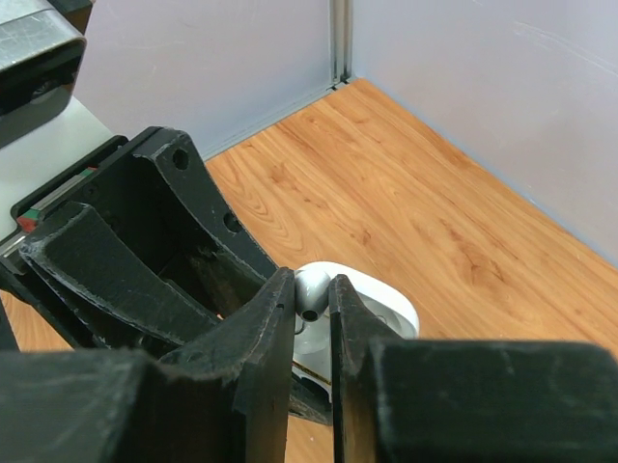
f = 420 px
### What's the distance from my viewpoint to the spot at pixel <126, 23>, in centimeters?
56.5 centimeters from the camera.

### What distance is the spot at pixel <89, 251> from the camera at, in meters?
It's roughly 0.130 meters from the lens.

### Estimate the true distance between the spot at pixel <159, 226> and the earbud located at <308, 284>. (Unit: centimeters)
roughly 7.0 centimeters

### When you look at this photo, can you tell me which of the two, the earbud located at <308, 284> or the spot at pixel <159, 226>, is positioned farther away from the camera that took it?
The spot at pixel <159, 226> is further away.

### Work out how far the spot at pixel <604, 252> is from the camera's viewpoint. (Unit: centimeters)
About 56.5 centimeters.

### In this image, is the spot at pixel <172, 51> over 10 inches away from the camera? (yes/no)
Yes.

